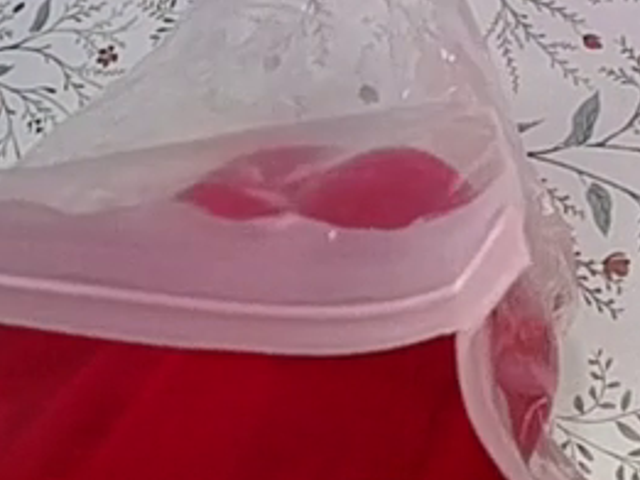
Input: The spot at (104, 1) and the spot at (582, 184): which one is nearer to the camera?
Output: spot at (582, 184)
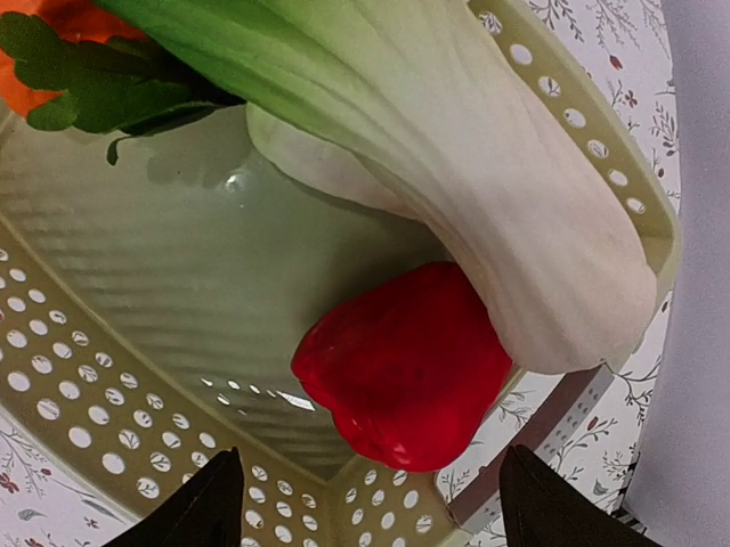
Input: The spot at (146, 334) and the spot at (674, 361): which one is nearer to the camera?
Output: spot at (146, 334)
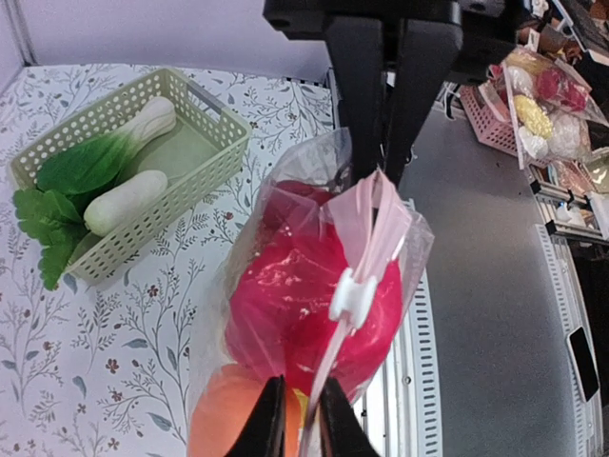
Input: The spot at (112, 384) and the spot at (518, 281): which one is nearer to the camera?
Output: spot at (112, 384)
